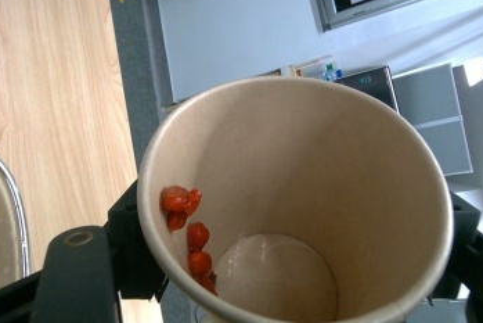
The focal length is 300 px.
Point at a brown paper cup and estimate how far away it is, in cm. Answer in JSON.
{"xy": [292, 198], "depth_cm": 13.8}
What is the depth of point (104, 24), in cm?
45.7
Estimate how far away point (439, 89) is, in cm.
186.2
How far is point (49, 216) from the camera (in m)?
0.315
